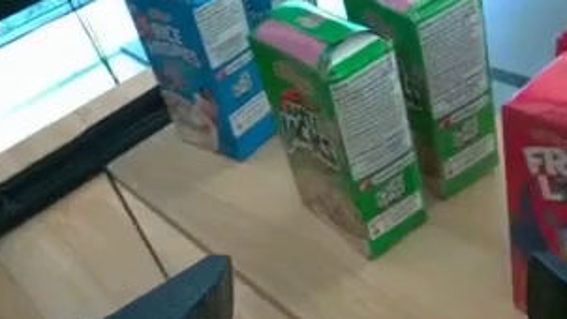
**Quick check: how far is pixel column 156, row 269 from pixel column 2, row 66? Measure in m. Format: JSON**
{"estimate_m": 3.07}

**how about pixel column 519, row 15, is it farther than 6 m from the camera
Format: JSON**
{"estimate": false}

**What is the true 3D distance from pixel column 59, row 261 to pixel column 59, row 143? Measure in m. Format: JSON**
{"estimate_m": 0.23}

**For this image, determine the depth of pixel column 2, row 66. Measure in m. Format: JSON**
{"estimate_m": 3.29}

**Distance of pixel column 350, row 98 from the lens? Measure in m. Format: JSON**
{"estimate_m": 0.27}

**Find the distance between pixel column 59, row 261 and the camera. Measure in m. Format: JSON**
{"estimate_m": 0.64}

